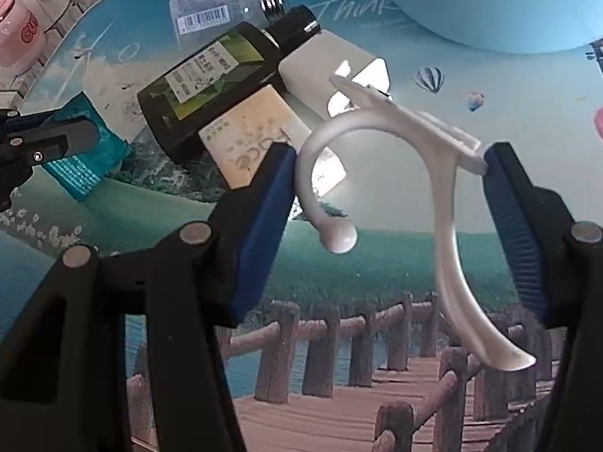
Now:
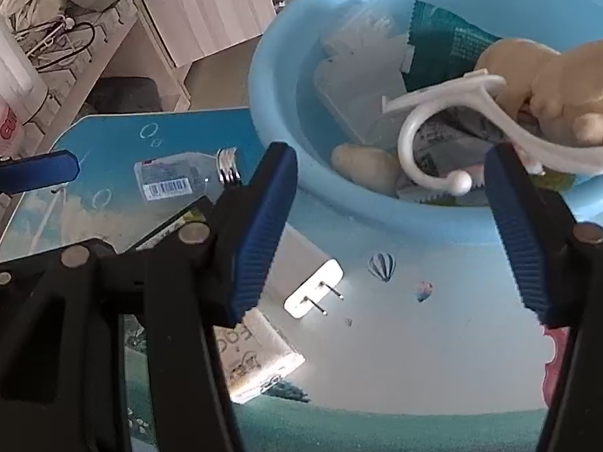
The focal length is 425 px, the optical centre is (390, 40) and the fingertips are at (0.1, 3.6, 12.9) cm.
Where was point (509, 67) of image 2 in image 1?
out of view
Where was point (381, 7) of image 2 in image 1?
out of view
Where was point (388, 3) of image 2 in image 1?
out of view
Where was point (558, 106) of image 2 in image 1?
out of view
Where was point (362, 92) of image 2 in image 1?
out of view
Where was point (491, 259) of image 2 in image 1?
[542, 71]
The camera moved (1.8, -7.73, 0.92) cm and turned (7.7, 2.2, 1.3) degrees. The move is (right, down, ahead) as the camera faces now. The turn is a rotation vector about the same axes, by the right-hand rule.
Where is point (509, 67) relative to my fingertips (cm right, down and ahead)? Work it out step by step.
In image 1: out of view, so can't triangulate
Depth by eye ≈ 18.5 cm
Right of the camera = (x - centre x) · depth / focal length = (509 - 390) · 18.5 / 425 = 5.2 cm
Down from the camera = (y - centre y) · depth / focal length = (67 - 40) · 18.5 / 425 = 1.2 cm
From the fingertips = (right, down, depth) - fingertips = (5.2, 1.2, 18.5) - (0.1, 3.6, 12.9) = (5.1, -2.4, 5.6) cm
Would the fingertips close on that exact spot? no
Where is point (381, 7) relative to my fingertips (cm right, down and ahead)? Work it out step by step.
In image 1: out of view, so can't triangulate
Depth by eye ≈ 31.4 cm
Right of the camera = (x - centre x) · depth / focal length = (381 - 390) · 31.4 / 425 = -0.7 cm
Down from the camera = (y - centre y) · depth / focal length = (7 - 40) · 31.4 / 425 = -2.4 cm
From the fingertips = (right, down, depth) - fingertips = (-0.7, -2.4, 31.4) - (0.1, 3.6, 12.9) = (-0.8, -6.0, 18.5) cm
Would the fingertips close on that exact spot? no
